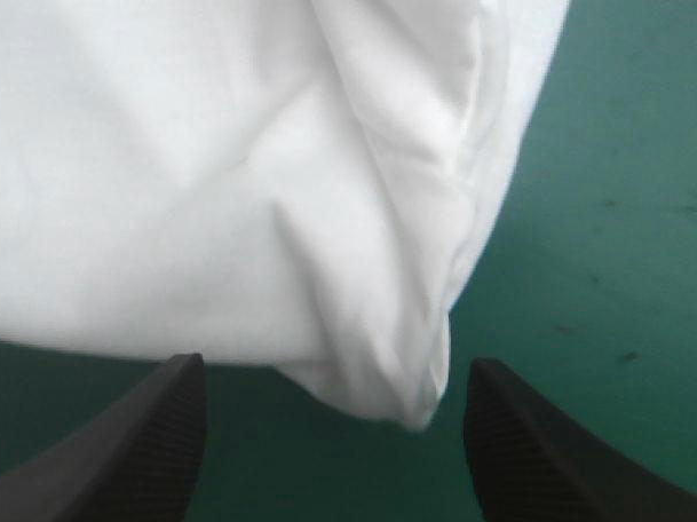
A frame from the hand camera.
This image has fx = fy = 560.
What depth does the camera see the T-shirt at 411,389 at, in centimeters? Digits only. -> 14.4
can u tell if the T-shirt at 411,389 is left or right of gripper -> right
